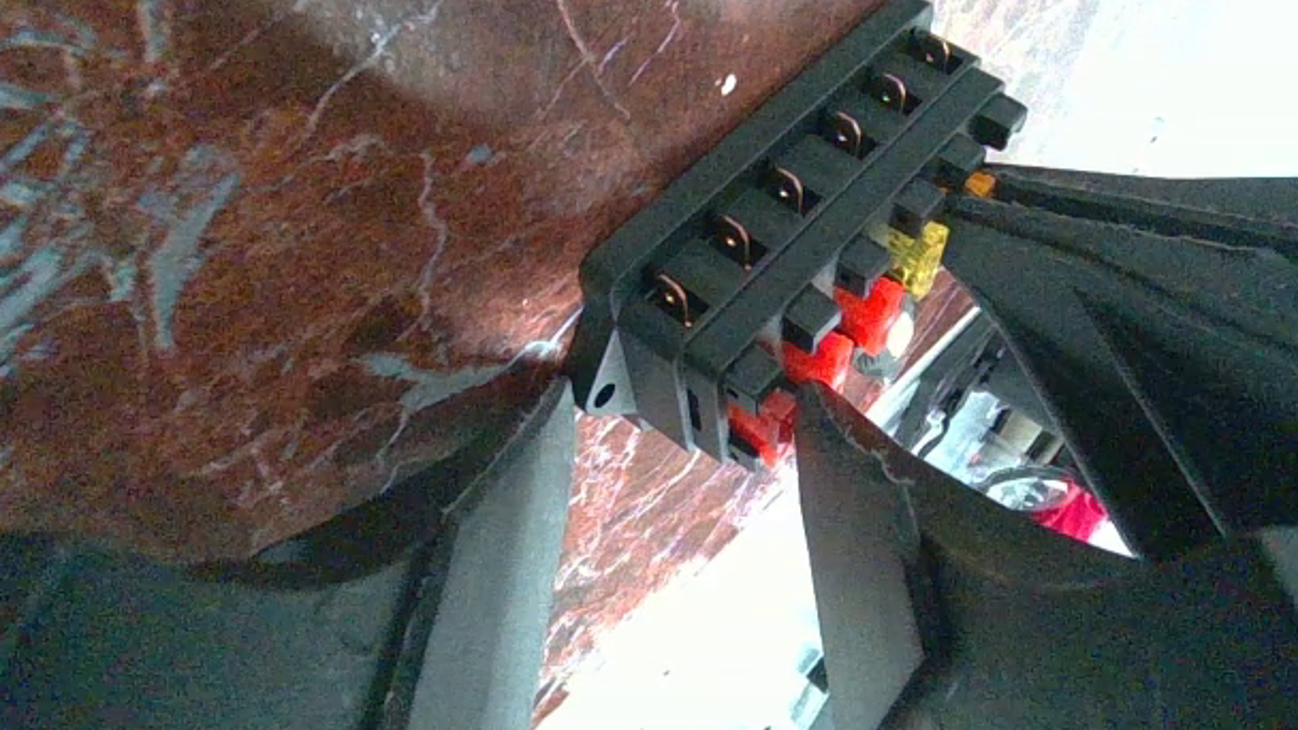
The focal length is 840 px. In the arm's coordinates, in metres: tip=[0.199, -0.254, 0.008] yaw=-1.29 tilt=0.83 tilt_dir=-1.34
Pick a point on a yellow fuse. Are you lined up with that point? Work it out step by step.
Yellow fuse: pixel (919, 259)
Going straight down, the gripper lands at: (651, 384)
Gap right in the picture ~ 0.050 m
Gap up in the picture ~ 0.008 m
Picture right, in the arm's axes = (cos(yaw), sin(yaw)) = (cos(-1.29), sin(-1.29)) = (0.277, -0.961)
Picture up, in the arm's axes = (-sin(yaw), cos(yaw)) = (0.961, 0.277)
Move = gap right * picture right + gap up * picture up = 0.050 * (0.277, -0.961) + 0.008 * (0.961, 0.277) = (0.022, -0.046) m
New position = tip + move = (0.199, -0.254) + (0.022, -0.046) = (0.221, -0.300) m
Length of the move = sqrt(0.022**2 + (-0.046)**2) = 0.051 m
Lined up (within 0.02 m)? 0.051 >= 0.02, so no
